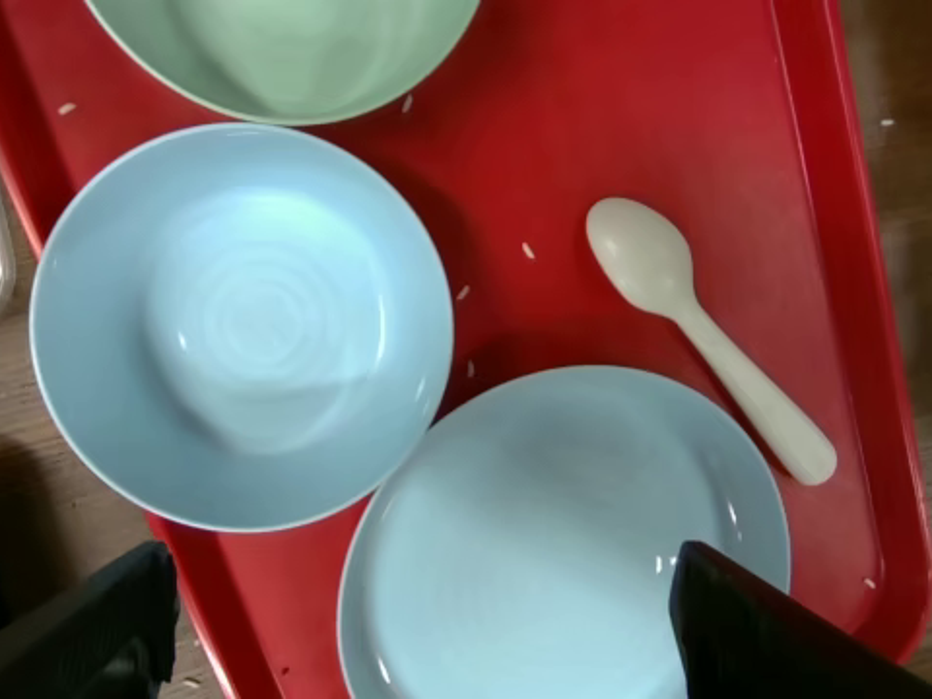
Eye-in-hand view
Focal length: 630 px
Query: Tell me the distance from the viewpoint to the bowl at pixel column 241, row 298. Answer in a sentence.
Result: Relative to the camera, the bowl at pixel column 241, row 298 sits at a depth of 224 mm.
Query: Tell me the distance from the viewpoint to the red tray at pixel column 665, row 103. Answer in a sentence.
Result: Relative to the camera, the red tray at pixel column 665, row 103 sits at a depth of 244 mm.
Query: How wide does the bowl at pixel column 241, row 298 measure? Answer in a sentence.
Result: For the bowl at pixel column 241, row 298, the width is 118 mm.
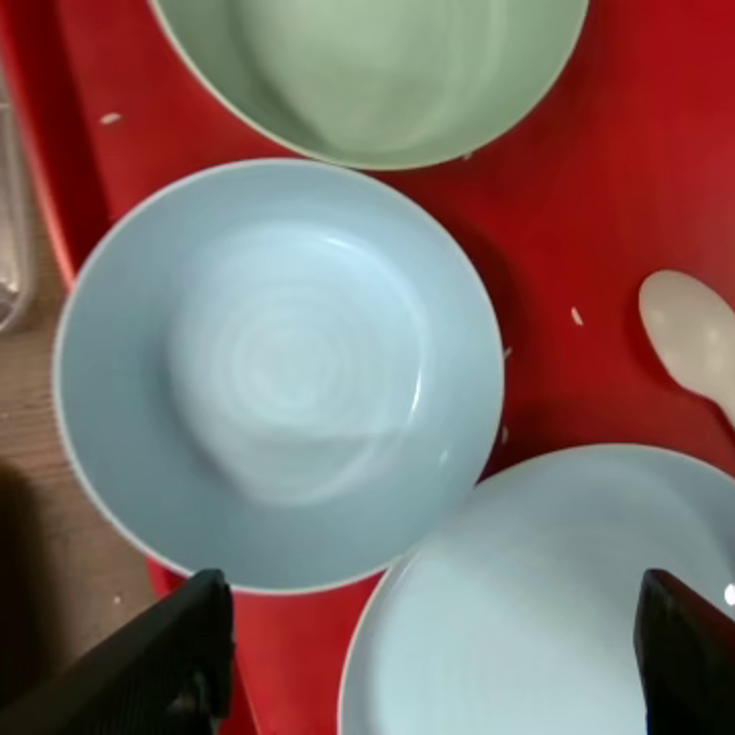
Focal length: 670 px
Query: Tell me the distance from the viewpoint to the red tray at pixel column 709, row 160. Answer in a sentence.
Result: Relative to the camera, the red tray at pixel column 709, row 160 sits at a depth of 245 mm.
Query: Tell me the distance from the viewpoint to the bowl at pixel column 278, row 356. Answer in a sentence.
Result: Relative to the camera, the bowl at pixel column 278, row 356 sits at a depth of 222 mm.
